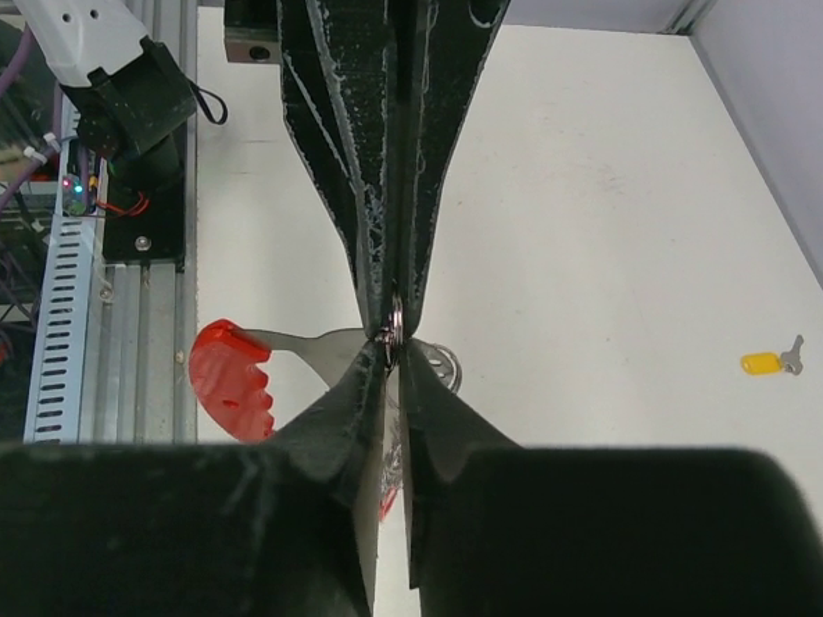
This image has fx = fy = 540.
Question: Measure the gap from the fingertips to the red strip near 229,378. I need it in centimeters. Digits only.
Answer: 6.6

